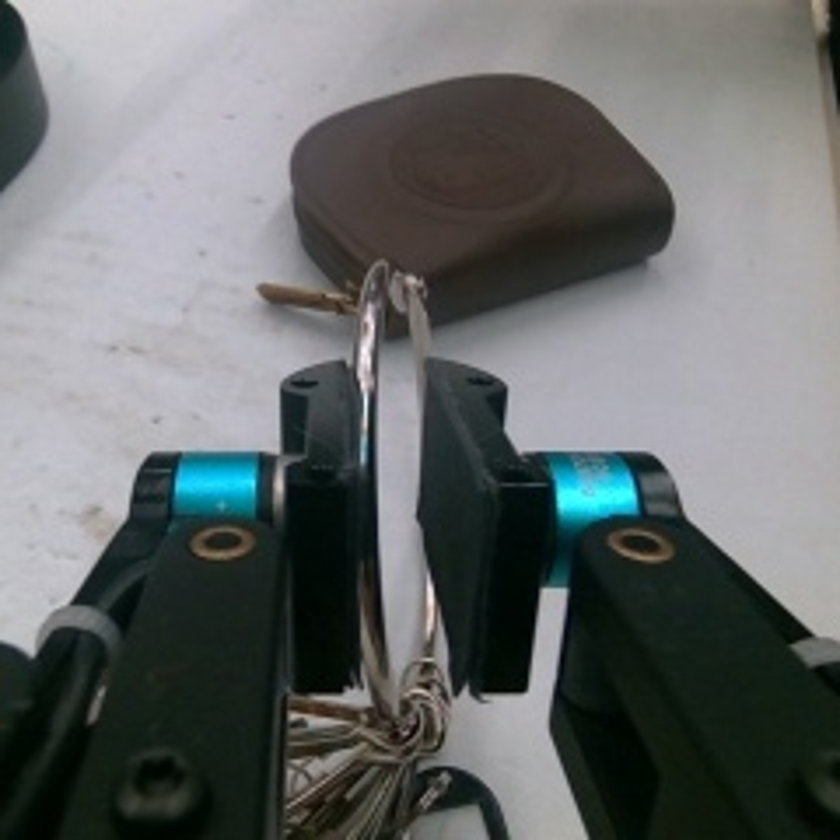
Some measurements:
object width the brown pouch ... 10.6 centimeters
